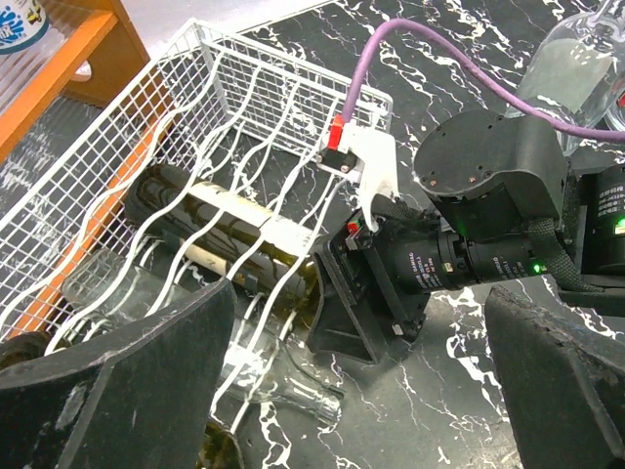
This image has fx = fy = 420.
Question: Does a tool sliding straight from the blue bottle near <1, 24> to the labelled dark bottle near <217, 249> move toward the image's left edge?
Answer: no

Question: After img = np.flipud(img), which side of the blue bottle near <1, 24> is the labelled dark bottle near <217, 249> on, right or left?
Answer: right

